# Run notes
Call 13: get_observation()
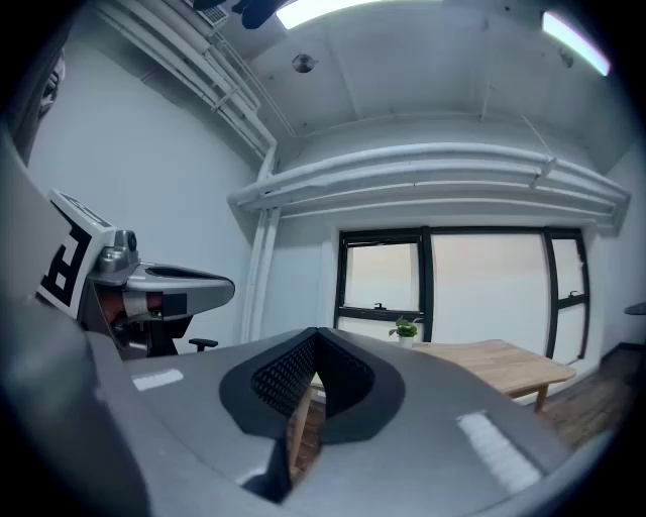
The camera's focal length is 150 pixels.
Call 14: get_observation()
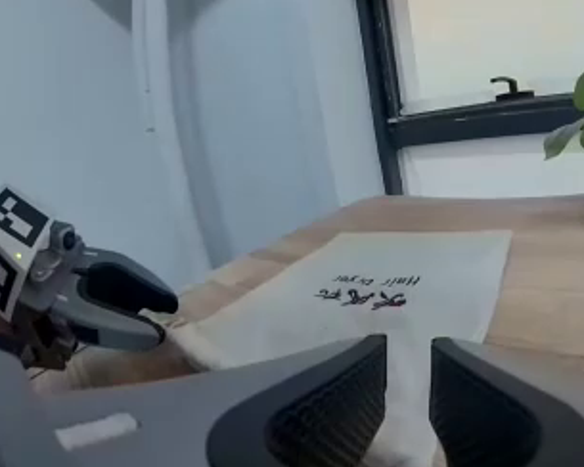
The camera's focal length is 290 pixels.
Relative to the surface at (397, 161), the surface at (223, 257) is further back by 0.54m.
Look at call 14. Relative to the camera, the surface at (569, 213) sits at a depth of 0.28m.
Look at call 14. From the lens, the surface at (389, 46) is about 0.81m away.
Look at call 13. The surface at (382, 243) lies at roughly 1.53m from the camera.
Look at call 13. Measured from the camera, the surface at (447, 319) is 1.12m away.
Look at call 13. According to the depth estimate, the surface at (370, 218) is 1.36m from the camera.
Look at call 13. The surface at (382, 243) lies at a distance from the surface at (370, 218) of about 0.33m.
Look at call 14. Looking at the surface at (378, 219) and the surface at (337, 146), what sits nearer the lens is the surface at (378, 219).
